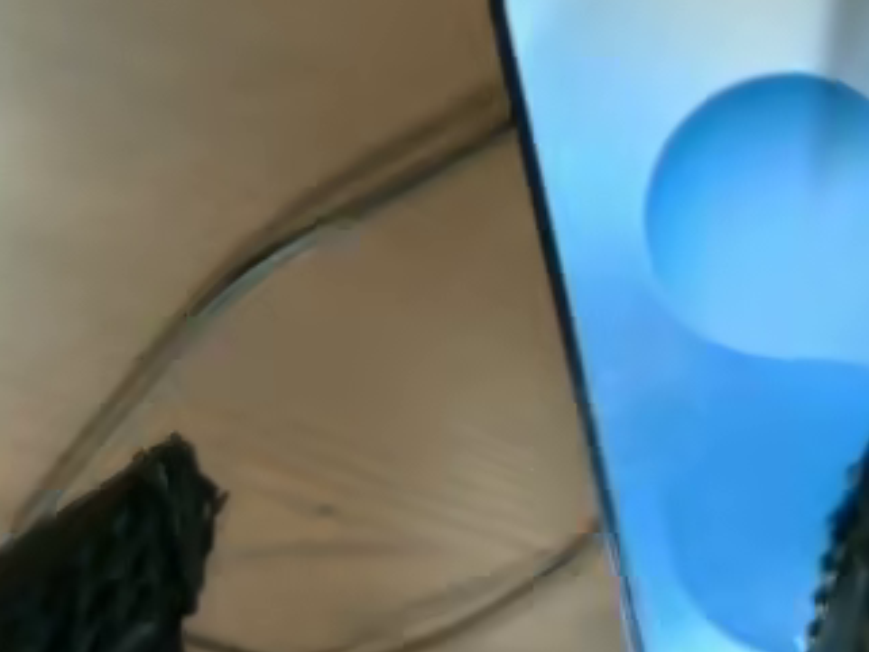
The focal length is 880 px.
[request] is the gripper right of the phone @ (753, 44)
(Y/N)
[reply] N
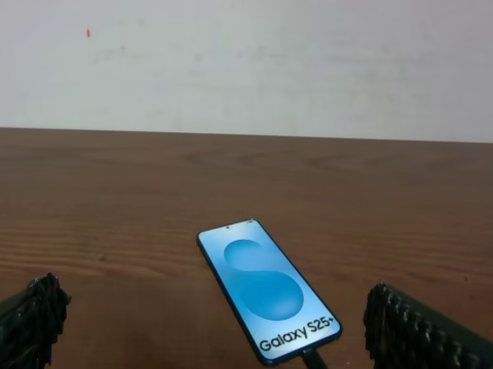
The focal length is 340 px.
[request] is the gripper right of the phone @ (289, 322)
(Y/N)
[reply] N
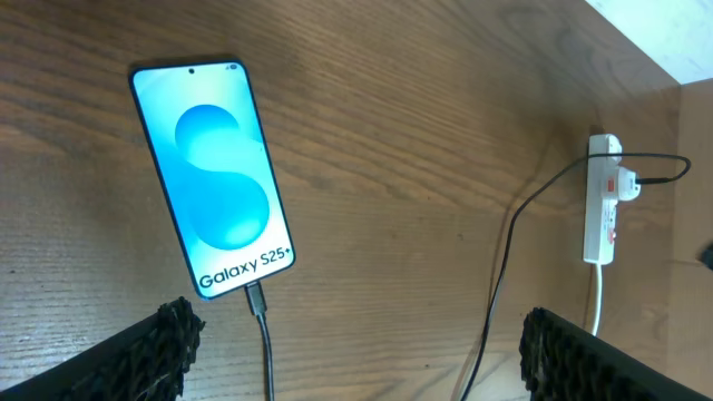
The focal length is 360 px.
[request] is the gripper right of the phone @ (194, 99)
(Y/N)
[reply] Y
